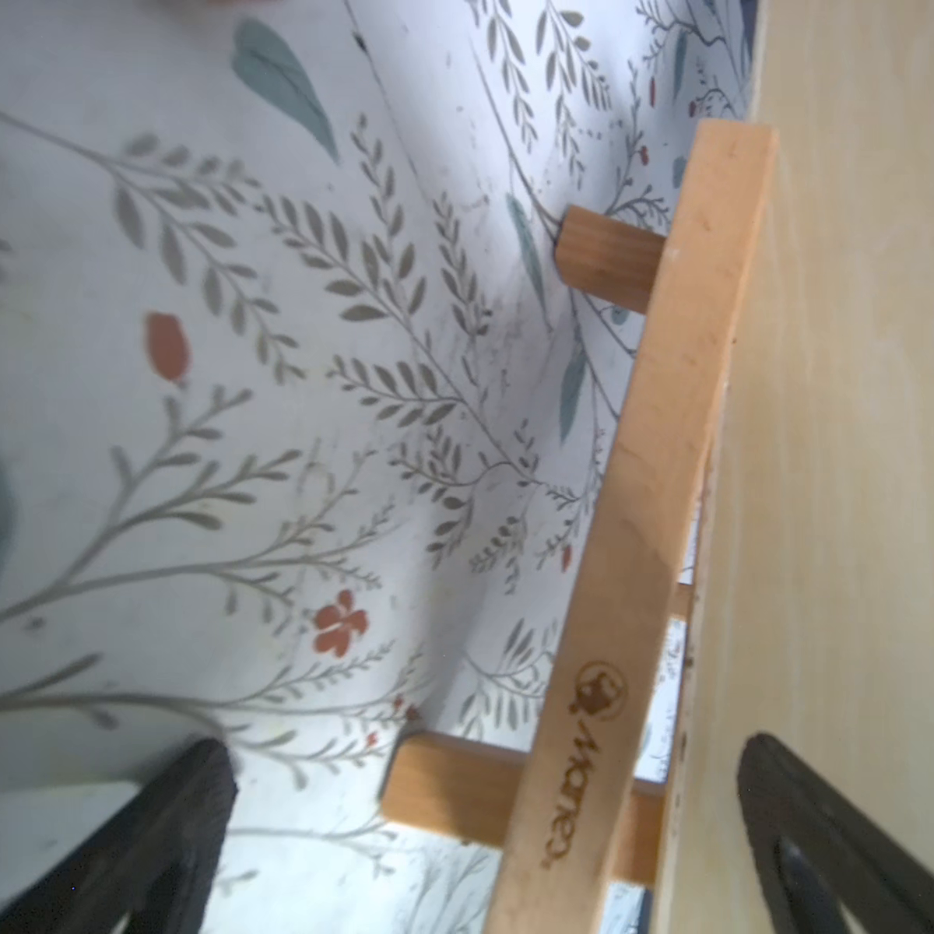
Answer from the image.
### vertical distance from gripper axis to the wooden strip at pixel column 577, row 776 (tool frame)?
down 13 mm

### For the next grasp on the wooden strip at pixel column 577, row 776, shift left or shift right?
right

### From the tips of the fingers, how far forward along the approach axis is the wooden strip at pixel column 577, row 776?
6 mm

